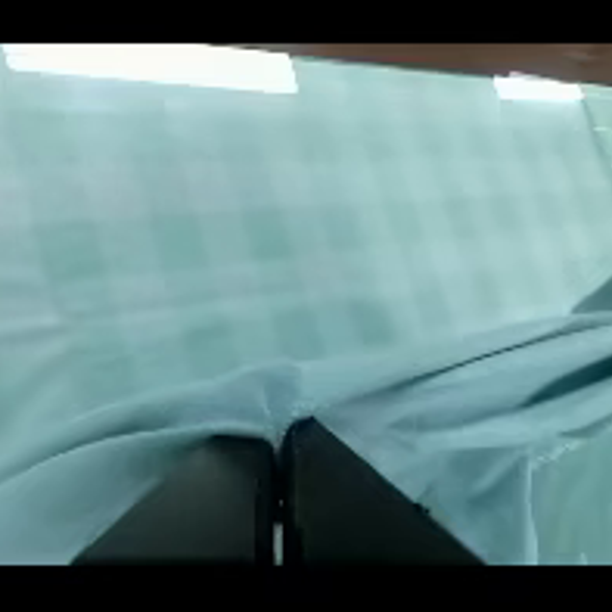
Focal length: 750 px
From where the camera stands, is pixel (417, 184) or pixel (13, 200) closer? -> pixel (13, 200)
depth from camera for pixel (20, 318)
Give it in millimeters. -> 437
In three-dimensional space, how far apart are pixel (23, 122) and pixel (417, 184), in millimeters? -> 343
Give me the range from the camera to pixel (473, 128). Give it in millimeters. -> 740
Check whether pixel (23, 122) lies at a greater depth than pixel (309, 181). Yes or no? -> No
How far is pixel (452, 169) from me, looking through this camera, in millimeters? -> 702
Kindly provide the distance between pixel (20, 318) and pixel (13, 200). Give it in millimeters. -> 76
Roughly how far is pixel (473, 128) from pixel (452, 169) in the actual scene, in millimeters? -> 67
